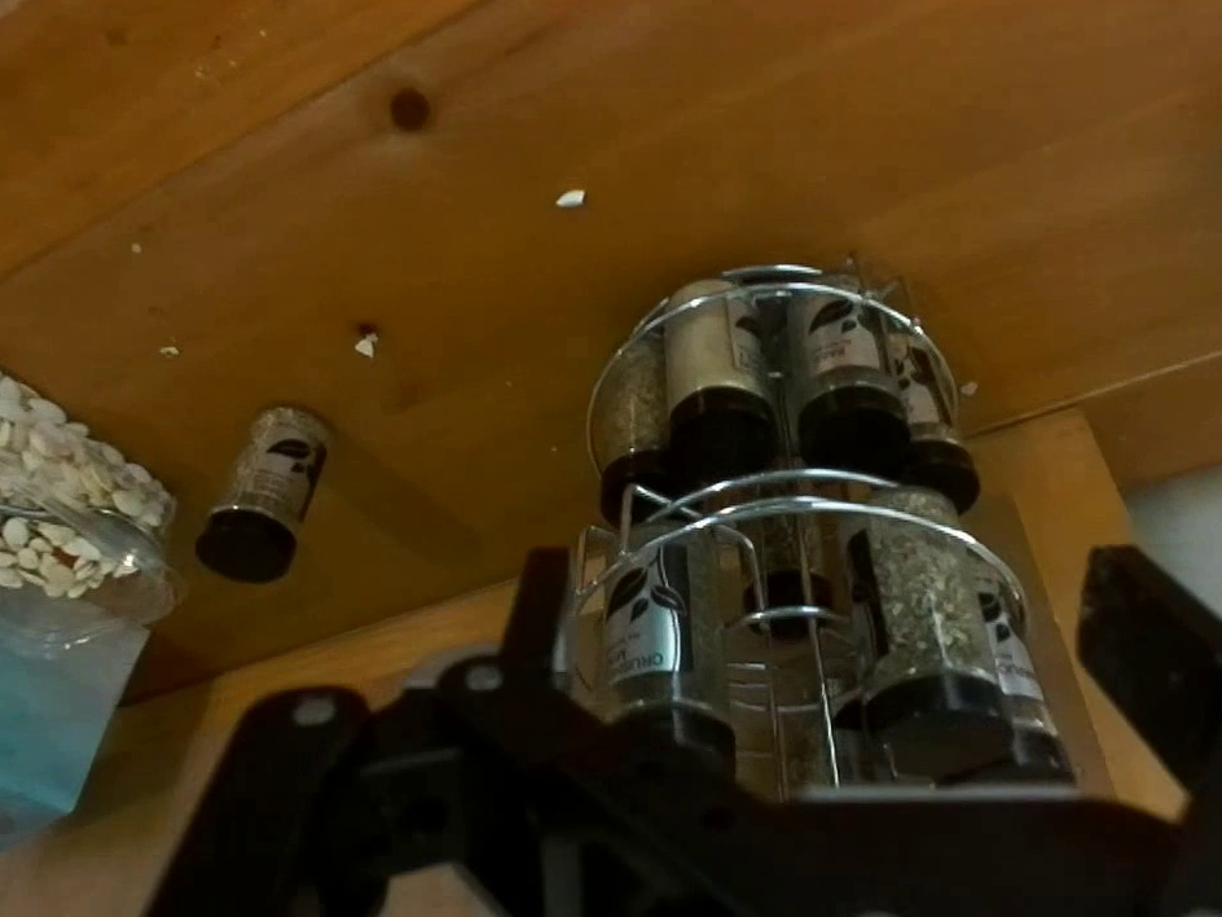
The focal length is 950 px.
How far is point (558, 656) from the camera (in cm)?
13.0
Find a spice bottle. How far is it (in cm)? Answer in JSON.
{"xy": [721, 409], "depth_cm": 37.4}
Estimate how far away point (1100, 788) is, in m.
0.40
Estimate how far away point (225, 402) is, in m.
0.52
